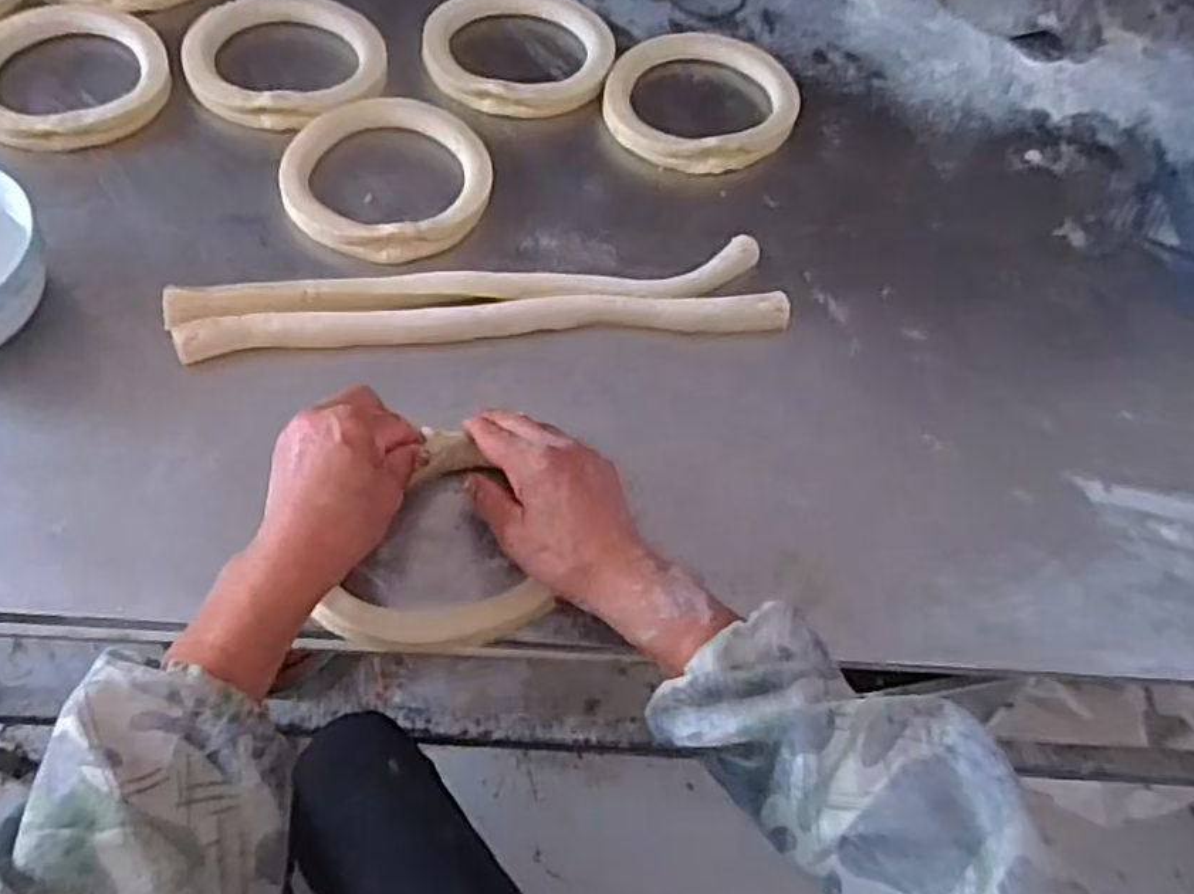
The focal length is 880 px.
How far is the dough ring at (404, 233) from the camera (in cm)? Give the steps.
Endpoints: (278, 180), (493, 180)
Real span ≈ 17.5 cm
Span in pixels = 493 - 278 = 215 px
Depth = focal length · real span / span in pixels = 880 · 17.5 / 215 = 71.6 cm
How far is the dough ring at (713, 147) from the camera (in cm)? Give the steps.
Endpoints: (600, 104), (801, 104)
Real span ≈ 17.9 cm
Span in pixels = 801 - 600 = 201 px
Depth = focal length · real span / span in pixels = 880 · 17.9 / 201 = 78.4 cm
